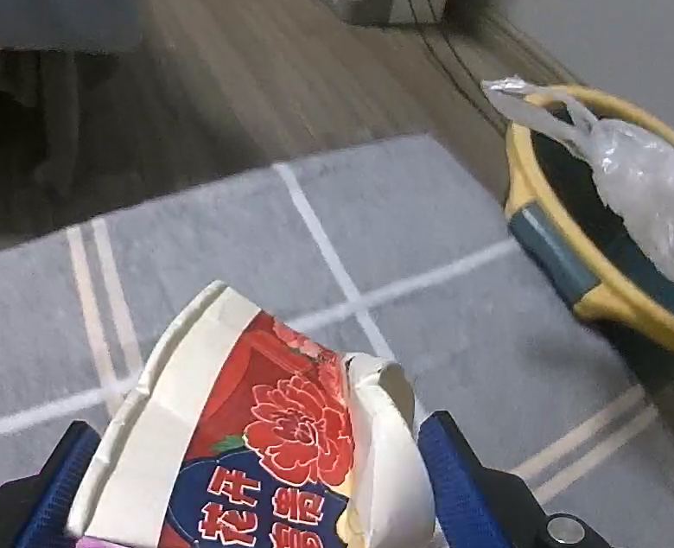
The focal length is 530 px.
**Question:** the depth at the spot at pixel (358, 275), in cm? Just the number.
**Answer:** 29.1

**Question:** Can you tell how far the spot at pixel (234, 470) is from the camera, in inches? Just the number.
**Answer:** 4.2

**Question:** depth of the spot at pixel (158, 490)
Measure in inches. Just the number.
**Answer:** 3.7

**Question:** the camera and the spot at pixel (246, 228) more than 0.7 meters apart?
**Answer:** no

